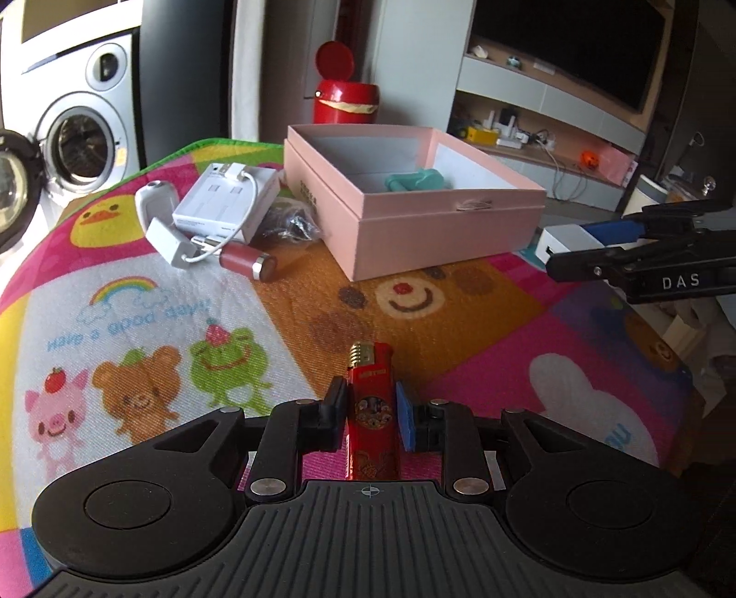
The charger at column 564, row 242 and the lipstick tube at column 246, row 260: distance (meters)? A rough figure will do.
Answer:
approximately 0.21 m
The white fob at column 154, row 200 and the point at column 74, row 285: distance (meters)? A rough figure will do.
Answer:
approximately 0.10 m
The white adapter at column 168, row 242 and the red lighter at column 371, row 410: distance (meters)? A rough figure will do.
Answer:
approximately 0.20 m
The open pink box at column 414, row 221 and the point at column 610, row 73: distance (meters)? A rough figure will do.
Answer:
approximately 2.61 m
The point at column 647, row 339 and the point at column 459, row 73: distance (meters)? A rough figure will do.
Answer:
approximately 1.71 m
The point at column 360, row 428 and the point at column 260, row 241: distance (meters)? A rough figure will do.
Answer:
approximately 0.19 m
